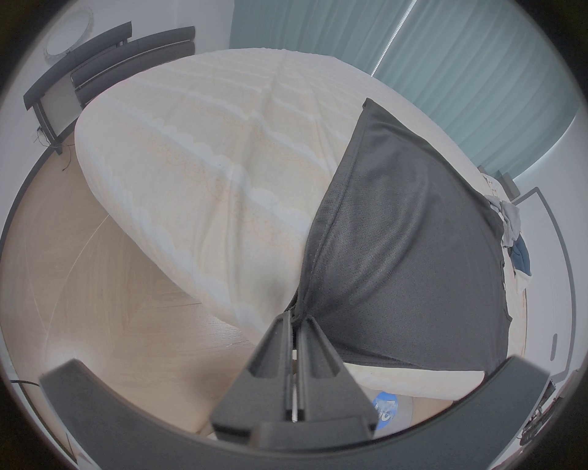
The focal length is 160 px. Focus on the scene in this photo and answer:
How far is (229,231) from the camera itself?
99 millimetres

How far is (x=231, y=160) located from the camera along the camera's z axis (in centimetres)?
11.8

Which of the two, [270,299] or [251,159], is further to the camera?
[251,159]

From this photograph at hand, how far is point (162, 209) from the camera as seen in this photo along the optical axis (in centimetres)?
9.2

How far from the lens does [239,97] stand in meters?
0.160

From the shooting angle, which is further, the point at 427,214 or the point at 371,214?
the point at 427,214

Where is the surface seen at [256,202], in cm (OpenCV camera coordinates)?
(-2.6, -2.3, 11.1)

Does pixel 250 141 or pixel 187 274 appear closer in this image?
pixel 187 274

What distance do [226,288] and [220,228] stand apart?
0.127 ft

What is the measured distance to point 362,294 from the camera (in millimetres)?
111

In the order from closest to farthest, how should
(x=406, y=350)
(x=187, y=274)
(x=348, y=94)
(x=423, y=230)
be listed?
1. (x=187, y=274)
2. (x=406, y=350)
3. (x=423, y=230)
4. (x=348, y=94)

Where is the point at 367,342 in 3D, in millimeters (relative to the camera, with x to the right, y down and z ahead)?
(59, 85, 104)

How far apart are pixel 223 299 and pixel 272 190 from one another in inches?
3.29

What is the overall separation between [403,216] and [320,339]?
0.148m

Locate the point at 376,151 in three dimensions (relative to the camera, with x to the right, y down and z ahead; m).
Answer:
(0.111, -0.111, 0.181)

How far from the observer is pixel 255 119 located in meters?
0.146

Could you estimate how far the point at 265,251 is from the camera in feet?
0.330

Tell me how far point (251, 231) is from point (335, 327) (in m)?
0.090

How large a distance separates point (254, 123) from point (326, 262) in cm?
15.4

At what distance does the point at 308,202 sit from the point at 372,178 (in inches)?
3.45

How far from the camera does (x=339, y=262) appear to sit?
11.3 cm

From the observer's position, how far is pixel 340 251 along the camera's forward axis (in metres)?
0.116

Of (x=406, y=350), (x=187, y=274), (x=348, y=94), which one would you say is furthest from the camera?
(x=348, y=94)
